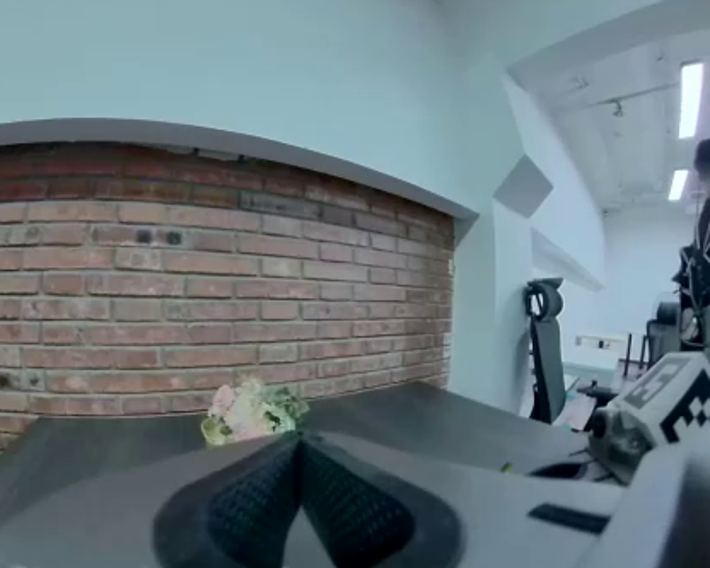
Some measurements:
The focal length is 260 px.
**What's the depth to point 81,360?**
Point 81,360 lies at roughly 365 millimetres from the camera.

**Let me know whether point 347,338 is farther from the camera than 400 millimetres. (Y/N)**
Y

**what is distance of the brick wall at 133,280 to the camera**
From where the picture was taken, the brick wall at 133,280 is about 457 millimetres away.

